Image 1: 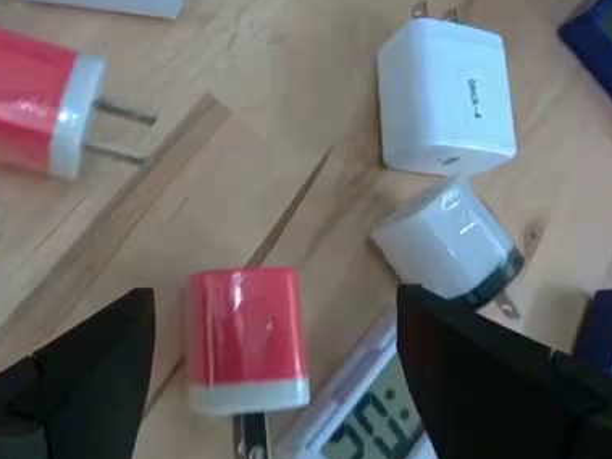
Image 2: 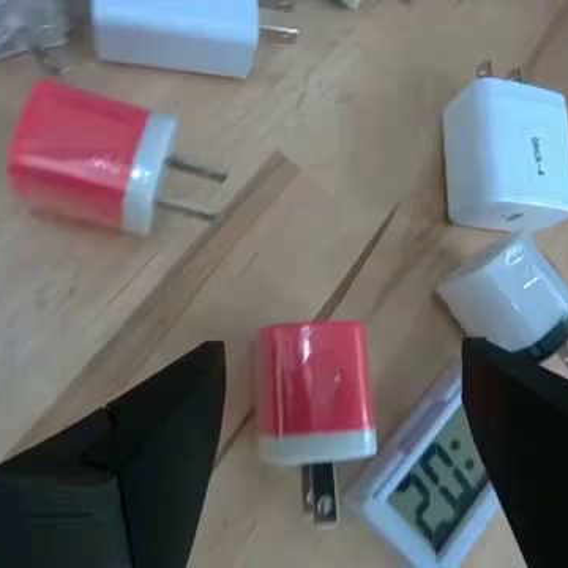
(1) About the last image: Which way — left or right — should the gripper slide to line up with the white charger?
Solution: right
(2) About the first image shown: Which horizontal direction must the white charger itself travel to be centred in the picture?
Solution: left
